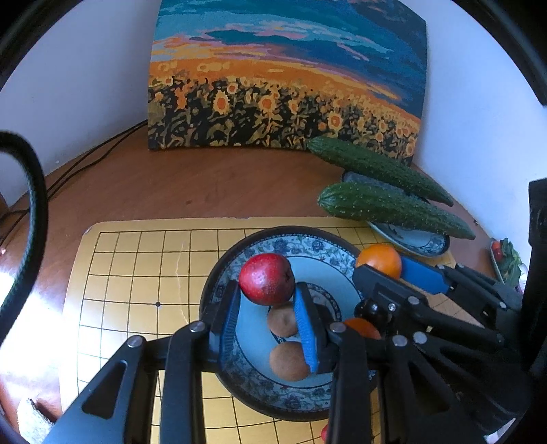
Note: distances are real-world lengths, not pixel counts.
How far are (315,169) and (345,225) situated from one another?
102 mm

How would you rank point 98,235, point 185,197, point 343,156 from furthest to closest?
point 343,156, point 185,197, point 98,235

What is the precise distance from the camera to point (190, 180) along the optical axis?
220 mm

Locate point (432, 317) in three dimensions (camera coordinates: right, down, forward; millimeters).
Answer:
(79, 40, 68)

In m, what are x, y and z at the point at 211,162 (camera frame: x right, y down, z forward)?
(-0.067, -0.089, 0.247)

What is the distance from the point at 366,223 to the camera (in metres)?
0.218

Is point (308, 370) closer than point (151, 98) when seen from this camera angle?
Yes

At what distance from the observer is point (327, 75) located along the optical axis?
23.3 cm

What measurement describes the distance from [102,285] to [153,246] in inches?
2.25

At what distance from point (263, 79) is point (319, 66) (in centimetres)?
8.7

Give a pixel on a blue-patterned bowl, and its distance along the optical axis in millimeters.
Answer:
(308, 246), 175 millimeters

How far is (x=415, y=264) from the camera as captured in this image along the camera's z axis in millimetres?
122

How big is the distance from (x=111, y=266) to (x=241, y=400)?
14.0 cm

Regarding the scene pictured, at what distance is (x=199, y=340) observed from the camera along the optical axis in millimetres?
70

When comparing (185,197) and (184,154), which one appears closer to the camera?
(185,197)

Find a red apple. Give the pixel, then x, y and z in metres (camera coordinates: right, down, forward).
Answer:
(267, 278), at (0.001, 0.023, 0.105)

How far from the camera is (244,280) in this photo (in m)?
0.111

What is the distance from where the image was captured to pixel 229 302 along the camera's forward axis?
9.5cm

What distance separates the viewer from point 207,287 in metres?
0.129

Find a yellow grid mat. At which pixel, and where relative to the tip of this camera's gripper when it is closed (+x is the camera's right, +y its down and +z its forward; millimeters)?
(137,273), offset (-100, -3, 10)
